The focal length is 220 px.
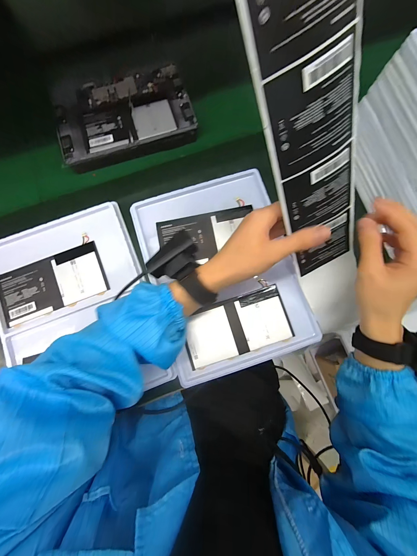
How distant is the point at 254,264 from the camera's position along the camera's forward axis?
0.254 m

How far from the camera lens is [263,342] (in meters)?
0.361

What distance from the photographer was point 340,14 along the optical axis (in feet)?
0.494

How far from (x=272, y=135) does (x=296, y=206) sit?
81mm

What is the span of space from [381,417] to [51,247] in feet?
1.788

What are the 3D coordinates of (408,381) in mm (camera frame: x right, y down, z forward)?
(239, 124, 265)

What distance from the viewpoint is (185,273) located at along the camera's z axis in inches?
10.58

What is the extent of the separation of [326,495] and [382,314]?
28.0 cm

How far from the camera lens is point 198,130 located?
0.442m

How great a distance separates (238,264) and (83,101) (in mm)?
457

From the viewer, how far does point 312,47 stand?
15.5 centimetres

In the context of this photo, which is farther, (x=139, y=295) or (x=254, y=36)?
(x=139, y=295)

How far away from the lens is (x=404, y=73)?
29.5 cm

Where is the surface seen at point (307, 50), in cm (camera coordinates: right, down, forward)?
(7.0, -16.0, 15.5)

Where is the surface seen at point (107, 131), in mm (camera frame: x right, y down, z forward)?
(-191, -277, 417)

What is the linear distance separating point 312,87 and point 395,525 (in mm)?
414

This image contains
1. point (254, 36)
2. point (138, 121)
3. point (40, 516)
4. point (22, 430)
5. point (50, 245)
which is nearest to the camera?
point (254, 36)

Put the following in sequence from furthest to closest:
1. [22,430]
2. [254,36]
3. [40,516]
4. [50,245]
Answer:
[50,245], [22,430], [40,516], [254,36]

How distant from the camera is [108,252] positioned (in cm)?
38.1

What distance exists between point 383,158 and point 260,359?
38.4 cm

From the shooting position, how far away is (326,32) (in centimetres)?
15.3

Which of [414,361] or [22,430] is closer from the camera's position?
[22,430]

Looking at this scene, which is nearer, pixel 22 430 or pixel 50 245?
pixel 22 430
